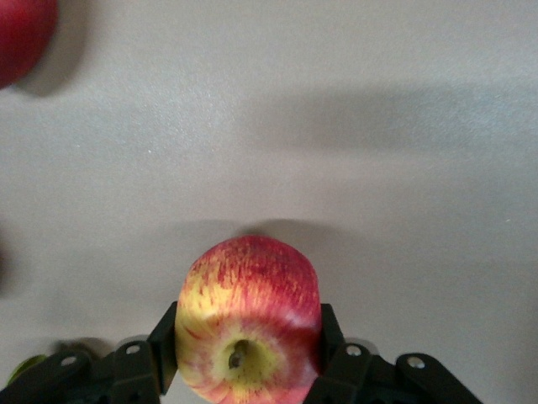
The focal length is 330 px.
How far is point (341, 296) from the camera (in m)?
0.204
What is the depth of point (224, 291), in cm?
13.0
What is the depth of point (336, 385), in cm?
8.8
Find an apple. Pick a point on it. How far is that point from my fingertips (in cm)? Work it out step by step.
Where the fingertips would meet: pixel (251, 328), depth ≈ 16.4 cm
Apple: pixel (249, 311), depth ≈ 12.7 cm
Forward = object depth − fingertip depth = 12.7 − 16.4 = -3.7 cm
Right of the fingertips ≈ 0.2 cm
Down from the fingertips ≈ -2.1 cm
Total distance = √(forward² + right² + down²) = √((-3.7)² + 0.2² + (-2.1)²) = 4.3 cm
